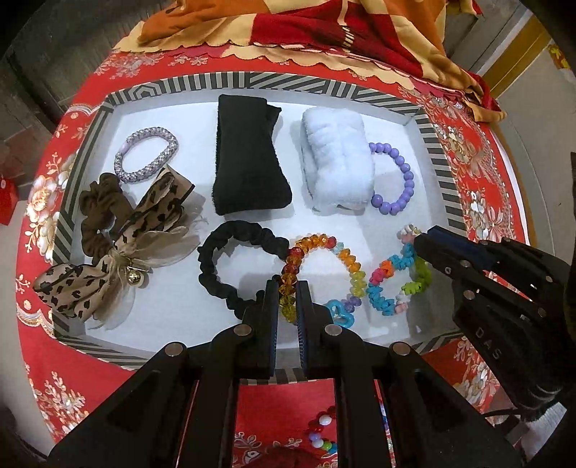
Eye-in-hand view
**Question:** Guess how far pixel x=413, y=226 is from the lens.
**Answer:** roughly 17.5 cm

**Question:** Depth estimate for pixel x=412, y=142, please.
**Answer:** roughly 20.1 cm

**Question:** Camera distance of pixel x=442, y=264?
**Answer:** roughly 11.9 cm

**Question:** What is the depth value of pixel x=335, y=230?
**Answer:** roughly 16.6 cm

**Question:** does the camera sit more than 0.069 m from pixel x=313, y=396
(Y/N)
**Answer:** Y

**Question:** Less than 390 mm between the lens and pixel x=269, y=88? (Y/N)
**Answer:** Y

